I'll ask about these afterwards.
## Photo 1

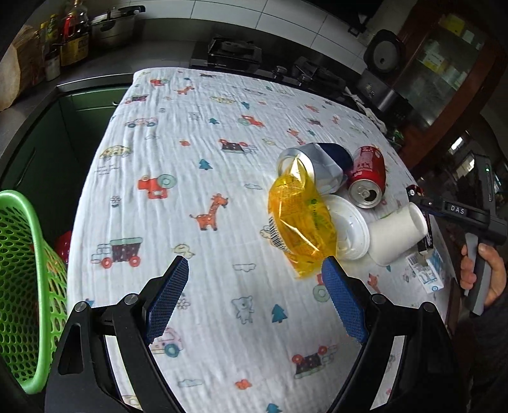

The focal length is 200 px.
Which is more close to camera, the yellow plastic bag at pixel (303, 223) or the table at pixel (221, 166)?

Closer: the yellow plastic bag

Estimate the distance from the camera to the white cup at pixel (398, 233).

Somewhere near 204 mm.

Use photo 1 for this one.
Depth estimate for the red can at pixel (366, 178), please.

About 249 mm.

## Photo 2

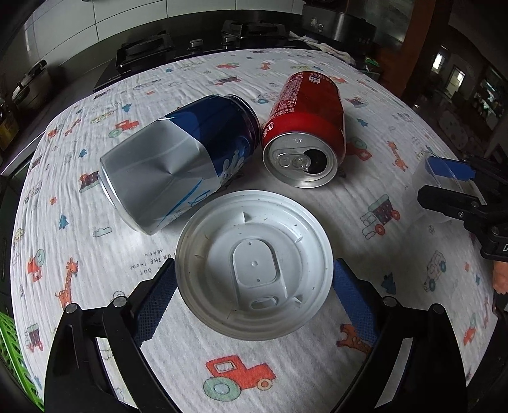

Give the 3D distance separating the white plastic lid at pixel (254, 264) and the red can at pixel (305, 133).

About 87 mm, straight-line.

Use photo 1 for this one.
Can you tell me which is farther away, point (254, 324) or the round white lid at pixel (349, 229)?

Probably the round white lid at pixel (349, 229).

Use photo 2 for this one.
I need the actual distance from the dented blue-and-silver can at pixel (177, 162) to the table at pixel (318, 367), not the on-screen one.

I get 154 mm.

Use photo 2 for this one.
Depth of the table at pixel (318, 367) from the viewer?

92 mm.

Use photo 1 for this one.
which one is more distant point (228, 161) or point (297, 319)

It would be point (228, 161).

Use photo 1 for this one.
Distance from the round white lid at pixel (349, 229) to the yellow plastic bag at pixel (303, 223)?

About 118 mm apart.

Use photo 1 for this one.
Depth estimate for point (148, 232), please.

Around 173 mm.

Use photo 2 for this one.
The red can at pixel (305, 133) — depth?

It's about 113 mm away.

